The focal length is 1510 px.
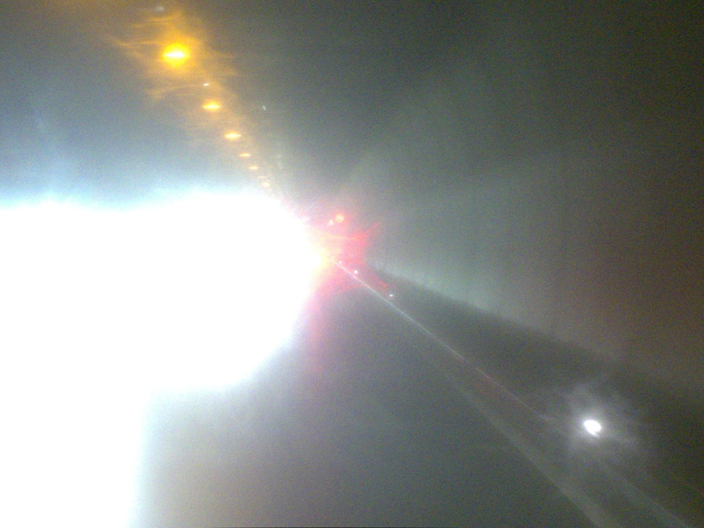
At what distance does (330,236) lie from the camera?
3107 centimetres

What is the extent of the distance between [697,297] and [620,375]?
1882 mm

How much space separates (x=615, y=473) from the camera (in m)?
8.91

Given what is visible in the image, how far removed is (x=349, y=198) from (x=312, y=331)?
2.83 meters

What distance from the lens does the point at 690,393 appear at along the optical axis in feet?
40.7

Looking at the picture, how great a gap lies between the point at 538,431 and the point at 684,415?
113 cm

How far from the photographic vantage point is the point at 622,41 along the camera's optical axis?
15267 mm

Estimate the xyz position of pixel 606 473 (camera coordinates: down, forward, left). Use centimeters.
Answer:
(121, 881, -148)

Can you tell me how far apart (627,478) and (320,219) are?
2242 cm

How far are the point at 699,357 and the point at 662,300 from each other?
2.25 m

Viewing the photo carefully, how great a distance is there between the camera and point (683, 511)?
303 inches

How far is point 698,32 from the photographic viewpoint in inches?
485

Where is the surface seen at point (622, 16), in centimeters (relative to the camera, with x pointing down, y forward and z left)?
(-250, 1537, -275)

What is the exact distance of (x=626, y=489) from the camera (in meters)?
9.05

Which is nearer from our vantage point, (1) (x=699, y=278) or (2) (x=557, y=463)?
(2) (x=557, y=463)

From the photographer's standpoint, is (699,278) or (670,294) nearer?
(699,278)

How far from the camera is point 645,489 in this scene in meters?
8.40

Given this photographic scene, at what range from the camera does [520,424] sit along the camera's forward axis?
11.9 meters

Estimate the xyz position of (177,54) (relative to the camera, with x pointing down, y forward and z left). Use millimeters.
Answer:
(-3977, 28728, 3329)

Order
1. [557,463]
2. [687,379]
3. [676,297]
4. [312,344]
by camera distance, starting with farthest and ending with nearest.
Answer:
[312,344]
[676,297]
[687,379]
[557,463]

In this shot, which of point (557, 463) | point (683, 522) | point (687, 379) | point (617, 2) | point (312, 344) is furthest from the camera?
point (312, 344)

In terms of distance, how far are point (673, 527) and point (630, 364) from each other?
7.61 metres

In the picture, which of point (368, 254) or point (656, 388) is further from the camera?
point (368, 254)
